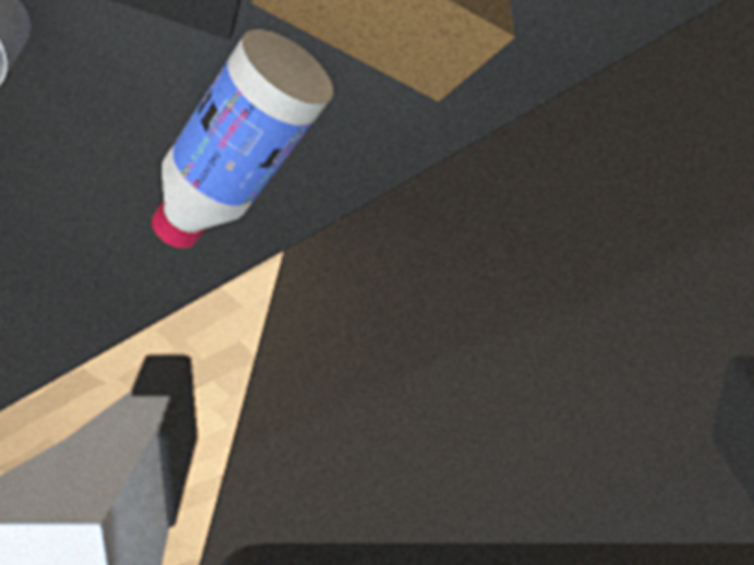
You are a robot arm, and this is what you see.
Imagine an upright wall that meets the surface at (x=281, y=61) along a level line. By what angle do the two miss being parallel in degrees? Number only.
0

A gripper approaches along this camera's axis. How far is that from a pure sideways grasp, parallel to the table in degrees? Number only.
49

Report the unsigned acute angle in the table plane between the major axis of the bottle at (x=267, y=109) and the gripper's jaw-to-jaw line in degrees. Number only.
56

